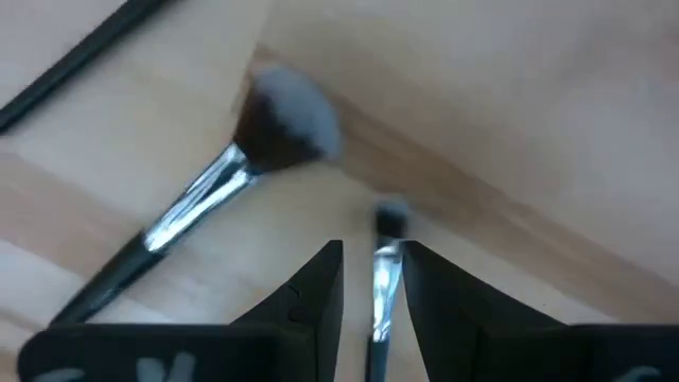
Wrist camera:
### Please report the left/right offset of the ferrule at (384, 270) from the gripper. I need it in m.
right: 0.005m

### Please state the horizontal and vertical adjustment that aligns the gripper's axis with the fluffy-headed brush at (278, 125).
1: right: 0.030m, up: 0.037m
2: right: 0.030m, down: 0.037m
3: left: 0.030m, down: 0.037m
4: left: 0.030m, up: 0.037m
4

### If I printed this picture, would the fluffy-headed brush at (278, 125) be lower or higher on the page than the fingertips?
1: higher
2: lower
1

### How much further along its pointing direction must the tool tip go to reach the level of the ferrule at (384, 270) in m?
0.011m

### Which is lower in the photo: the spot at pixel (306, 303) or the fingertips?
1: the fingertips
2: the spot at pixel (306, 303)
2

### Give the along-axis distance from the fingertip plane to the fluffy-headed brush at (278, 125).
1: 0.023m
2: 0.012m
2

